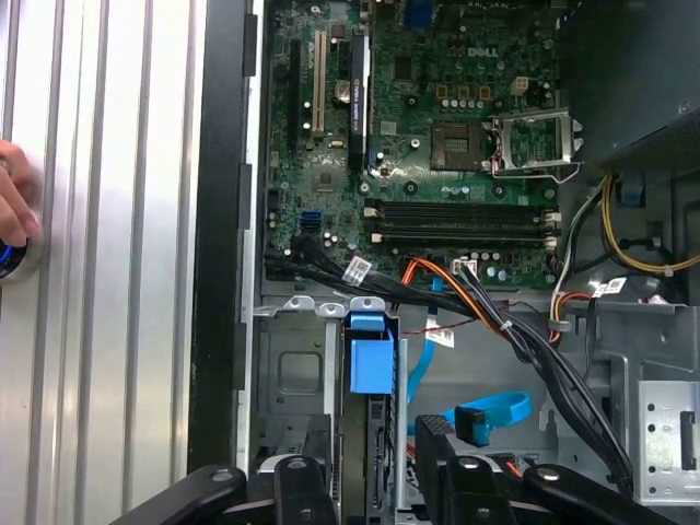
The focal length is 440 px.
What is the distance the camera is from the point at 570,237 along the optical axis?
1.179ft

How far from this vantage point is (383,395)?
22.0 centimetres

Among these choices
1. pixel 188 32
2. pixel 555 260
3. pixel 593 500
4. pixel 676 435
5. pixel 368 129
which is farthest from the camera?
pixel 188 32

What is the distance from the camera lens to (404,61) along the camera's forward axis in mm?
369

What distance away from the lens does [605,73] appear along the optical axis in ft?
1.027

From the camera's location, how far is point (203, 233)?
7.93 inches

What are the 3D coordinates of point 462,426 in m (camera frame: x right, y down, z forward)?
(0.048, 0.066, 0.181)

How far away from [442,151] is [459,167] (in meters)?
0.020

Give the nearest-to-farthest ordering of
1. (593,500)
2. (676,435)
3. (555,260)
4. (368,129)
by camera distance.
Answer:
1. (593,500)
2. (676,435)
3. (368,129)
4. (555,260)

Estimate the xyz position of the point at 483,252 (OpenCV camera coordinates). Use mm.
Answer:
(112, -13, 357)

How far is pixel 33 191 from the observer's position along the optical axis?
0.377 m

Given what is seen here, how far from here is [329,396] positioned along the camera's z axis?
219 millimetres

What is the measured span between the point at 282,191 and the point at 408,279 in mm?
129

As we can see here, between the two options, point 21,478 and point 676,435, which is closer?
point 676,435

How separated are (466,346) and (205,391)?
245mm

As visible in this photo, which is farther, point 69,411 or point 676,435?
point 69,411

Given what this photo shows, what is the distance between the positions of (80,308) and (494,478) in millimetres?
379

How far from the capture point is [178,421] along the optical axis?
14.51 inches

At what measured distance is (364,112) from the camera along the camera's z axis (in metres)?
0.296

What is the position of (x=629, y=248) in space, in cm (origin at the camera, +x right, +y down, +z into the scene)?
(24.5, -1.6, 37.3)

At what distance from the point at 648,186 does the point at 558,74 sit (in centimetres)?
12.5

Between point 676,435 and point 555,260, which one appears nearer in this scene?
point 676,435

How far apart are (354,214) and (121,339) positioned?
227mm
